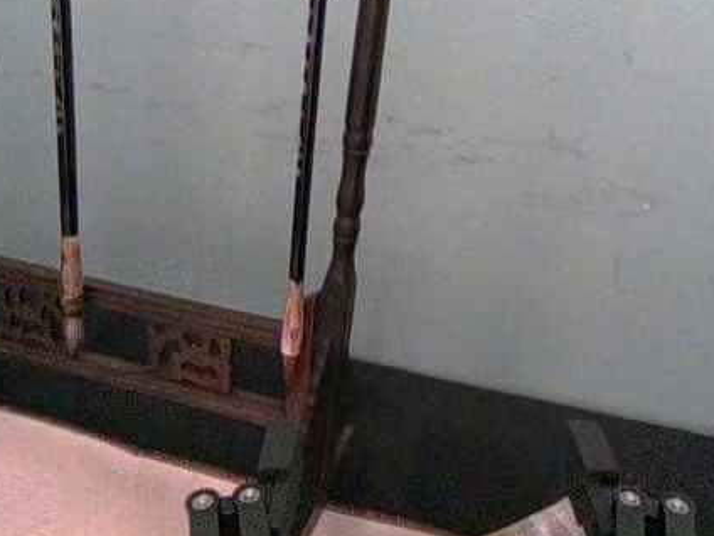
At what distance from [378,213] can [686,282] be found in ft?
0.702

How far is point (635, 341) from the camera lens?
17.76 inches

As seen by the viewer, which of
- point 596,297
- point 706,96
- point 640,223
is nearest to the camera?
point 706,96

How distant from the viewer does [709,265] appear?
41.7 centimetres

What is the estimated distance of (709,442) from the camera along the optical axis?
44.0cm

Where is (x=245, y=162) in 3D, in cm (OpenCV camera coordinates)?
(-8.1, -7.7, 48.8)

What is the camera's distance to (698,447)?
43.4cm

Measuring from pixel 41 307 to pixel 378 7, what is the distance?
24.1 centimetres

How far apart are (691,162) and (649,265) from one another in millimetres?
73

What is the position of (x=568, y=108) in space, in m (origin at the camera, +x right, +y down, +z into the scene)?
(0.134, -0.101, 0.408)

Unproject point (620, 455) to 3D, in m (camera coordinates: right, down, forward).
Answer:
(0.171, 0.122, 0.425)

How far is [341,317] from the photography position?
312mm

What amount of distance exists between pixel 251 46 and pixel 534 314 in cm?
27.2

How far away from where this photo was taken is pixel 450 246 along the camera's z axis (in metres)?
0.465

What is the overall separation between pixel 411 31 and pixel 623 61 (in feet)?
0.439

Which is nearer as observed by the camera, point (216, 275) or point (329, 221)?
point (329, 221)

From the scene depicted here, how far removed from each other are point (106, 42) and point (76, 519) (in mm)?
322

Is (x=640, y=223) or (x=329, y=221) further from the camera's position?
(x=329, y=221)

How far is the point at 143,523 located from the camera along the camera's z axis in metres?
0.349

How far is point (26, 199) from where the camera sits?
0.558 meters

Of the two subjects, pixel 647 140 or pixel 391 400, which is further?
pixel 391 400

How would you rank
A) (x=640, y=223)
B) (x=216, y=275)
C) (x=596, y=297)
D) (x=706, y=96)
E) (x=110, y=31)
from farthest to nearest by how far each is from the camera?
(x=216, y=275) > (x=110, y=31) > (x=596, y=297) > (x=640, y=223) > (x=706, y=96)

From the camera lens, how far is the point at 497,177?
0.438 meters
